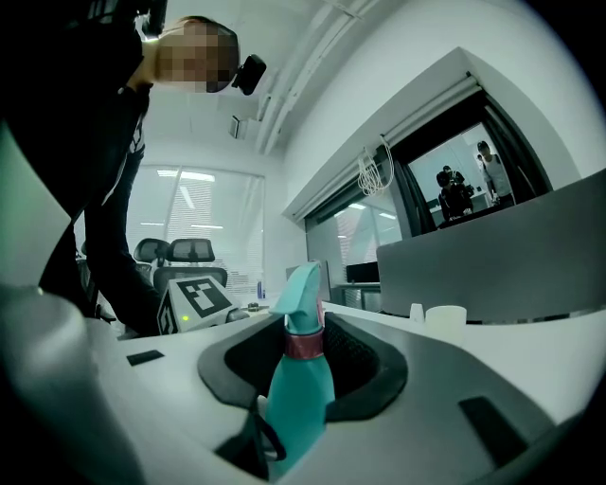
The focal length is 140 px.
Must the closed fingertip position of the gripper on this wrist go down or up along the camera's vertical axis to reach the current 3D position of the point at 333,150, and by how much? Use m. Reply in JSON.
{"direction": "up", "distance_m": 0.756}

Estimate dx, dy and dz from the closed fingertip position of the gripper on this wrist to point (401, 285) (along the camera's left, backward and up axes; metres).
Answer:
(-0.312, -0.287, -0.075)

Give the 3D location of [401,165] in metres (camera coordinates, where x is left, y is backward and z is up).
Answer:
(-0.665, -0.792, 0.543)

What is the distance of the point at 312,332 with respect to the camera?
0.310 ft

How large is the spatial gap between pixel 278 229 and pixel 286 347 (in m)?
1.843

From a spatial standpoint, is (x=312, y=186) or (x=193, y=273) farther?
(x=312, y=186)

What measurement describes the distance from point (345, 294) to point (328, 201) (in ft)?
3.869

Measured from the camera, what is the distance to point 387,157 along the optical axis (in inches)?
30.94

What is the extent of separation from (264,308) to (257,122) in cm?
230.3

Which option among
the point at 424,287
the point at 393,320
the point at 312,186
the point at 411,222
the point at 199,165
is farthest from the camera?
the point at 199,165

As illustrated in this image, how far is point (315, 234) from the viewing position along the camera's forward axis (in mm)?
1976

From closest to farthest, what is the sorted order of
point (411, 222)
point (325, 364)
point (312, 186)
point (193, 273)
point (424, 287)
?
point (325, 364) < point (424, 287) < point (411, 222) < point (193, 273) < point (312, 186)

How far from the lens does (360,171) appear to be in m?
0.891

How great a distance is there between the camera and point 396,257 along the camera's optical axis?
1.360 feet

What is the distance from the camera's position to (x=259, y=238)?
1.774 metres

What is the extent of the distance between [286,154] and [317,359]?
2.428m

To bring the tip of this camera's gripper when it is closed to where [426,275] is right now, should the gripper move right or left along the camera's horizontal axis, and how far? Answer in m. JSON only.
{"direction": "right", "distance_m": 0.344}

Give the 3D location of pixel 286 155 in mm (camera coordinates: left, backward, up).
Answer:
(272, -1992, 1375)

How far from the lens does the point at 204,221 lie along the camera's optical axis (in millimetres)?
1527

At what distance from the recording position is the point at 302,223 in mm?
2047

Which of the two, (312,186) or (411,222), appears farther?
(312,186)

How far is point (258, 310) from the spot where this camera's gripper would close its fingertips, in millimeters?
732

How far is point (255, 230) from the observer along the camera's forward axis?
1769 mm

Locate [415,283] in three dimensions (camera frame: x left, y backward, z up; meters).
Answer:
(-0.323, -0.349, -0.112)

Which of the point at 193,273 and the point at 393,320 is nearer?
the point at 393,320

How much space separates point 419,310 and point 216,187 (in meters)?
2.193

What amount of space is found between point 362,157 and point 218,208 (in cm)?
166.6
